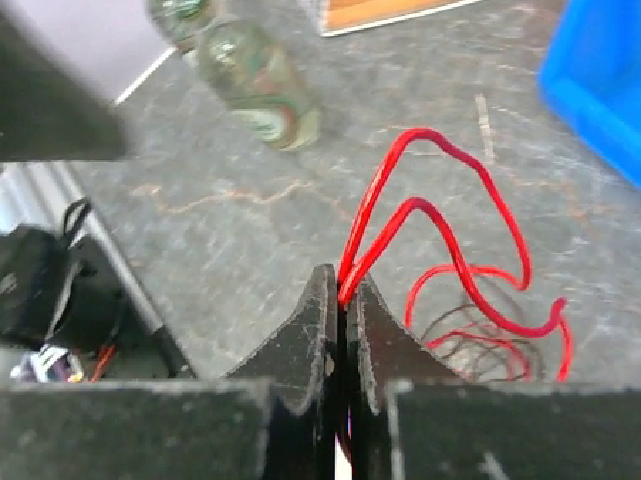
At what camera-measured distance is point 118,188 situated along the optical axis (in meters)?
0.595

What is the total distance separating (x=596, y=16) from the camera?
0.339 meters

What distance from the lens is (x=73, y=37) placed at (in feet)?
2.139

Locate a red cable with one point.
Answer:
(479, 166)

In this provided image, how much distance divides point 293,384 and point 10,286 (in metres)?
0.389

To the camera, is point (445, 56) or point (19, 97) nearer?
point (19, 97)

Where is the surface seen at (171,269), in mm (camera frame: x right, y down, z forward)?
(-137, 26, 523)

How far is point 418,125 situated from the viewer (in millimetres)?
469

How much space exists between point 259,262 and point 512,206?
21.5 centimetres

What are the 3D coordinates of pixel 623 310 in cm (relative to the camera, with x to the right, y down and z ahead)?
(19.7, 4.6, 35.1)

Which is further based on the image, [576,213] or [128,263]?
[128,263]

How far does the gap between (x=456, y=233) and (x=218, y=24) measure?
0.236m

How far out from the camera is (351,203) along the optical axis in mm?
468

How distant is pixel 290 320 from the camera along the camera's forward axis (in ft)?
0.352

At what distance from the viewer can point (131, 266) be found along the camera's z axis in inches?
21.45

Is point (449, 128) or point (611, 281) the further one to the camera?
point (449, 128)

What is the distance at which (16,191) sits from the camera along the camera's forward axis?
670 mm

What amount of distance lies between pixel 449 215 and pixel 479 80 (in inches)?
5.00
